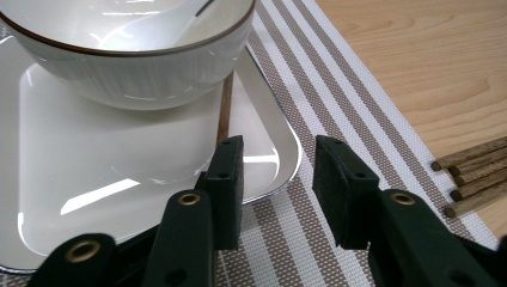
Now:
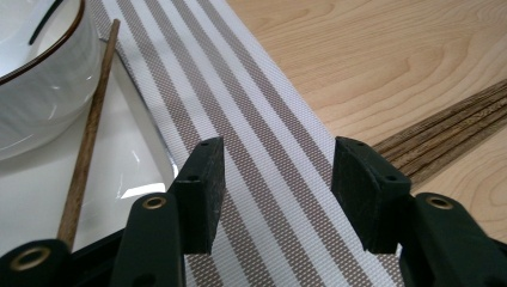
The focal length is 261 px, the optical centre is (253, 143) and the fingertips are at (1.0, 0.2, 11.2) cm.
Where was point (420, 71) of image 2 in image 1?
[500, 92]
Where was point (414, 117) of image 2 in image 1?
[495, 133]
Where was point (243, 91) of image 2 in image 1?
[338, 85]
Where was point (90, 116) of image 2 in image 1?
[226, 85]
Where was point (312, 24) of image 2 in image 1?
[396, 35]
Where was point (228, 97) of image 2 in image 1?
[326, 89]
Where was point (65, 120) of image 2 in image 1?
[211, 86]
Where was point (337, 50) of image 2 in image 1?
[420, 62]
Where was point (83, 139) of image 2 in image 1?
[222, 102]
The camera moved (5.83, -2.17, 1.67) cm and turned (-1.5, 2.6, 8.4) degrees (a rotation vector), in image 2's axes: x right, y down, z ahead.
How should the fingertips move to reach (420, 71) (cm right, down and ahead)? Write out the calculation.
In image 1: (500, 92)
Lens distortion: small
Corrected for the turn = (500, 92) rotated by (1.5, -2.6, -8.4) degrees = (470, 53)
Shift in x = 470 - 420 = 50 px
Pixels from centre = 470 - 253 = 217 px
Depth = (focal length × move right - pixels from centre × move ahead) / shift = (261 × 5.83 - 217 × 1.67) / 50 = (1521.63 - 362.39) / 50 = 1159.24 / 50 = 23.2 cm
Right of the camera ≈ 15.1 cm
Down from the camera ≈ -6.5 cm
Offset = (right, down, depth) - fingertips = (15.1, -6.5, 23.2) - (1.0, 0.2, 11.2) = (14.1, -6.7, 12.0) cm
If I closed now, would that point be between the fingertips? no
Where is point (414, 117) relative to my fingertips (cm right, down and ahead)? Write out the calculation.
In image 1: (495, 133)
Lens distortion: small
Corrected for the turn = (495, 133) rotated by (1.5, -2.6, -8.4) degrees = (470, 94)
Shift in x = 470 - 414 = 56 px
Pixels from centre = 470 - 253 = 217 px
Depth = (focal length × move right - pixels from centre × move ahead) / shift = (261 × 5.83 - 217 × 1.67) / 56 = (1521.63 - 362.39) / 56 = 1159.24 / 56 = 20.7 cm
Right of the camera = (x - centre x) × depth / focal length = (414 - 253) × 20.7 / 261 = 12.8 cm
Down from the camera = (y - centre y) × depth / focal length = (117 - 143) × 20.7 / 261 = -2.1 cm
Offset = (right, down, depth) - fingertips = (12.8, -2.1, 20.7) - (1.0, 0.2, 11.2) = (11.8, -2.3, 9.5) cm
If I closed now, would that point be between the fingertips? no
